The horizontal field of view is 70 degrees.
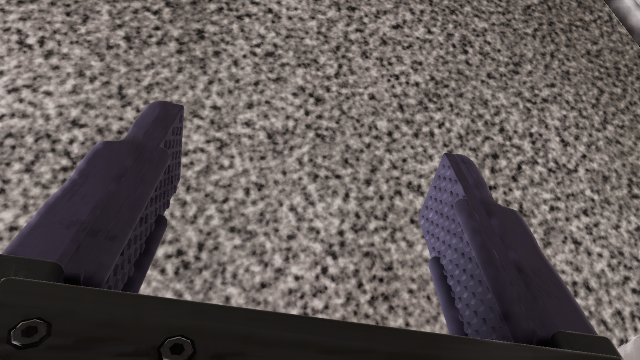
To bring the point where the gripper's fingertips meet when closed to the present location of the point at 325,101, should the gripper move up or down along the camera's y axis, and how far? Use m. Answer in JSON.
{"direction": "up", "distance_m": 0.058}

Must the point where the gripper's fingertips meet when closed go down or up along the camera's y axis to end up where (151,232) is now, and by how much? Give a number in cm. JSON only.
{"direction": "down", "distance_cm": 1.9}

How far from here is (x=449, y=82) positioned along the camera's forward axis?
395mm

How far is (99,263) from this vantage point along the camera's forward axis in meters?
0.082

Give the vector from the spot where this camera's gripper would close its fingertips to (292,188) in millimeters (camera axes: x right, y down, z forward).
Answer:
(-17, 11, 178)

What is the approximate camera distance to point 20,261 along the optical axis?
75 millimetres

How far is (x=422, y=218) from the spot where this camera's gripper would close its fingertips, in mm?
43

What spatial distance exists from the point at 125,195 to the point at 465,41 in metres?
0.385

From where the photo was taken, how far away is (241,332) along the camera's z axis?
6.3cm

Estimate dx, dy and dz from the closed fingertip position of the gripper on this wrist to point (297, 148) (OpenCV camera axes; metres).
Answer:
(-0.014, -0.019, 0.191)

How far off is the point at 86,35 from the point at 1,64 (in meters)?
0.061

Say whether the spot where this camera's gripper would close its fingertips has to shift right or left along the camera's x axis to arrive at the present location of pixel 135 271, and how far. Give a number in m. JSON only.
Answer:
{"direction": "left", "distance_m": 0.041}

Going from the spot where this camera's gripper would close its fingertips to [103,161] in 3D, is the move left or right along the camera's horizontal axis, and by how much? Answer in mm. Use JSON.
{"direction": "left", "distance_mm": 47}

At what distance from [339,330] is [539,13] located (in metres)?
0.474

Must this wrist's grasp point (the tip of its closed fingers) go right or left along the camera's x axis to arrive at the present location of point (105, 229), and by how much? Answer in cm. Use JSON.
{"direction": "left", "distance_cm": 3.8}

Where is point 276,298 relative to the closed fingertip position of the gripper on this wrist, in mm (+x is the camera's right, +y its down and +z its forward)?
(-25, 83, 147)

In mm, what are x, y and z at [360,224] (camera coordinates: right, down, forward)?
(29, 32, 331)

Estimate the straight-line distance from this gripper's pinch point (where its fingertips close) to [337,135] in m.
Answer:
0.205

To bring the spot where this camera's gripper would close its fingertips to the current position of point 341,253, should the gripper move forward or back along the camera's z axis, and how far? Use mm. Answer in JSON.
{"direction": "forward", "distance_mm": 167}

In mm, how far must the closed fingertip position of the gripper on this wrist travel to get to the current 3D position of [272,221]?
172
